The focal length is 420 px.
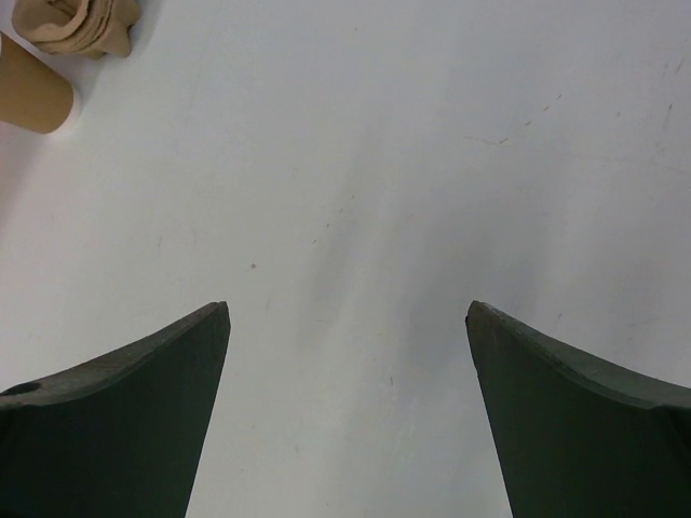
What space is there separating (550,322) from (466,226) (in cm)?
8.2

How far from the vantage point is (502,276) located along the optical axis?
277 mm

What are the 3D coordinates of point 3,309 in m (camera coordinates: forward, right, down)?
(0.446, -0.370, 0.051)

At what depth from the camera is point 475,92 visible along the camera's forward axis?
30.5 centimetres

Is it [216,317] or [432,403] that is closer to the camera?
[216,317]

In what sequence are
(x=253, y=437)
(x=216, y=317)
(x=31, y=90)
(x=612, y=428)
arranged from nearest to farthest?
(x=612, y=428) < (x=216, y=317) < (x=253, y=437) < (x=31, y=90)

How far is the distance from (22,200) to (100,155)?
4.71 inches

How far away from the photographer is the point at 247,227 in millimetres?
353

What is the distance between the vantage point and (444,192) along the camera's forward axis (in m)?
0.300

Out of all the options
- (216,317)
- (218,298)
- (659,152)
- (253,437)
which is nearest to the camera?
(216,317)

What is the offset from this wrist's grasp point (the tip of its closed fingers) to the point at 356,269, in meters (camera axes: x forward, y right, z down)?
(0.163, 0.006, -0.011)

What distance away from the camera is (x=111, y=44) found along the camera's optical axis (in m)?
0.411

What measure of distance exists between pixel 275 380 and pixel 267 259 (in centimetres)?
9.5

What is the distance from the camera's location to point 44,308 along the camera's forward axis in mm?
423

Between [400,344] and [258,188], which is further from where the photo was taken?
[258,188]

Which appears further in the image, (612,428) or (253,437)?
(253,437)

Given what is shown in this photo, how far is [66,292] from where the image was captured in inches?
16.39

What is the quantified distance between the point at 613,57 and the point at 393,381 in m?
0.262

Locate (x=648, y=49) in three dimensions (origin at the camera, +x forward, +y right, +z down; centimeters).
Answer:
(27.1, 19.3, -13.8)

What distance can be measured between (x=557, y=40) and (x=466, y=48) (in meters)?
0.062

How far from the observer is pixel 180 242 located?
0.375 metres

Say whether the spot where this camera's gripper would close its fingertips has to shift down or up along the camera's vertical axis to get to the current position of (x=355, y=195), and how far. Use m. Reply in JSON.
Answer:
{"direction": "up", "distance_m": 0.067}

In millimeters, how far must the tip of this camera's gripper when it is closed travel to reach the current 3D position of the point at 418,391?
157

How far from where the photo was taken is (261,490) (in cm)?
30.9

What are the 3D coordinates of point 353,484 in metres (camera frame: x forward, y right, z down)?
(0.287, 0.002, 0.152)

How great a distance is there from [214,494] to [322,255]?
0.203 m

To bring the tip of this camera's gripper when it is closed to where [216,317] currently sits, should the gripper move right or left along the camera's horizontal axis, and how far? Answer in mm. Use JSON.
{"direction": "left", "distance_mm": 42}
